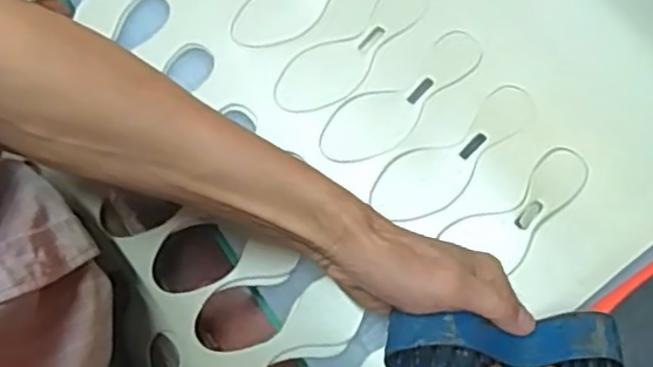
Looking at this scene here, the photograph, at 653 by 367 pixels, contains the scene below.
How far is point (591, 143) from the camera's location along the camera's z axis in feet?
1.531

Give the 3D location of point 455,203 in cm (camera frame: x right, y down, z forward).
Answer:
(8.8, 1.3, 47.0)

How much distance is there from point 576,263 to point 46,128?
12.91 inches

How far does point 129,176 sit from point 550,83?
0.936 feet

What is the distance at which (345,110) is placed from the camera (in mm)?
505

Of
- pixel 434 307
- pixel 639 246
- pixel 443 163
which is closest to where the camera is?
pixel 434 307

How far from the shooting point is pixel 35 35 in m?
0.388

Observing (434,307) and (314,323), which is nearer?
(434,307)

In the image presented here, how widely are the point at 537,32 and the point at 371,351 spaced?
0.831 ft

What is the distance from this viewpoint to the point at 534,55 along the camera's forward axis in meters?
0.490

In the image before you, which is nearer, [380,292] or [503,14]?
[380,292]

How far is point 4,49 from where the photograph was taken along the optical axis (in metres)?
0.378

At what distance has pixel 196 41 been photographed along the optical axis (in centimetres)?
54.6

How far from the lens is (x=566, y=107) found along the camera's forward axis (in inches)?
18.77

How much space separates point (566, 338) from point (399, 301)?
100 mm

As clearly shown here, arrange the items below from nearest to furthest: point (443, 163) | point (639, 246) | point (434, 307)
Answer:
point (434, 307)
point (639, 246)
point (443, 163)

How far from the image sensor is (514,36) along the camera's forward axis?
0.496 m

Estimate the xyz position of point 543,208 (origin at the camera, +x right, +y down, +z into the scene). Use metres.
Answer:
(0.146, 0.016, 0.459)

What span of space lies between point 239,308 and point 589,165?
278mm

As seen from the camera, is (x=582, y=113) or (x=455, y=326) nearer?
(x=455, y=326)

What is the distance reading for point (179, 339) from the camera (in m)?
0.496

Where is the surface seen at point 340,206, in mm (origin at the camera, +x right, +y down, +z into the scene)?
(8, 13, 400)

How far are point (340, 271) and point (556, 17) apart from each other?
0.801ft
